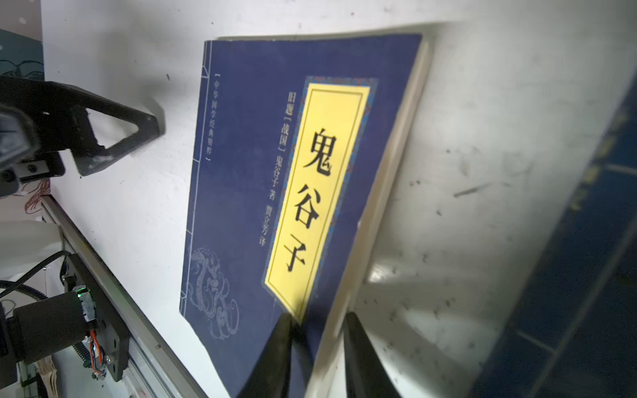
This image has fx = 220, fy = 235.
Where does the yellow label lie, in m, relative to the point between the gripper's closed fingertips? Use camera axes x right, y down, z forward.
(0.008, -0.083, -0.008)
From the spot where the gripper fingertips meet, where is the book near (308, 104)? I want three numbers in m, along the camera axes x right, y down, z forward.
(-0.003, -0.087, 0.000)
